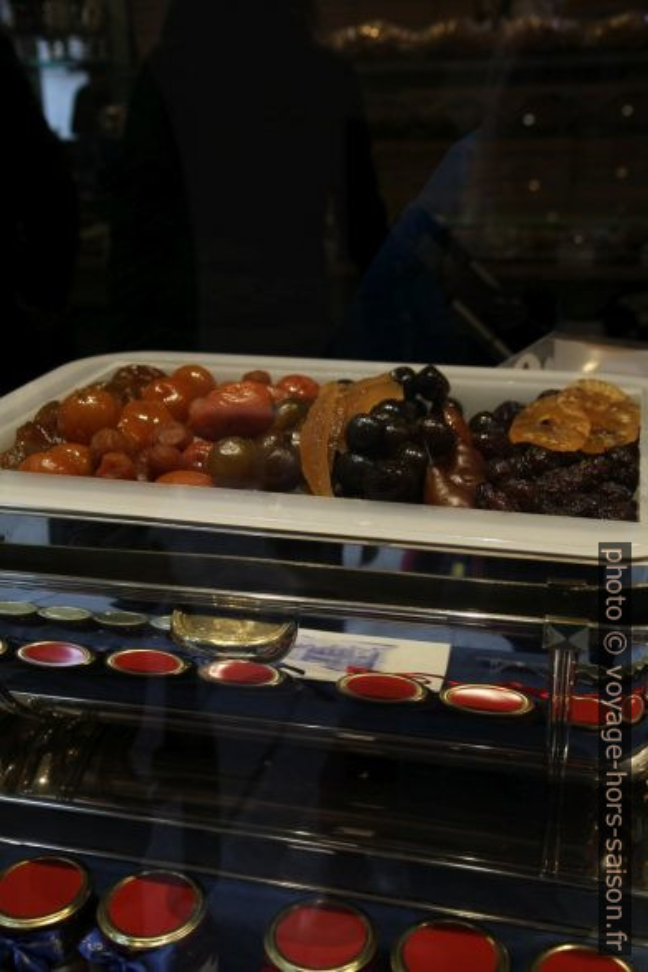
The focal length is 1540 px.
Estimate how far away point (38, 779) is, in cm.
92.0
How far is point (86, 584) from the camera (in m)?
0.807
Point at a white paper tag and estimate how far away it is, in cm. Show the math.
Position in the image: (367, 655)
Edge pixels: (291, 652), (448, 660)
Size in pixels = √((448 - 291)² + (660 - 652)²) = 157 px
Actual size ≈ 8.2 cm
Distance = focal length · actual size / size in pixels = 1540 · 8.2 / 157 = 80.4 cm
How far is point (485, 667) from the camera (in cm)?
80.8
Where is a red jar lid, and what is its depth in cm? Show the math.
Position in the image: (151, 910)
Edge pixels: (98, 919), (204, 900)
Size in pixels = √((204 - 98)² + (919 - 900)²) = 108 px
Actual size ≈ 5.8 cm
Distance = focal length · actual size / size in pixels = 1540 · 5.8 / 108 = 82.7 cm
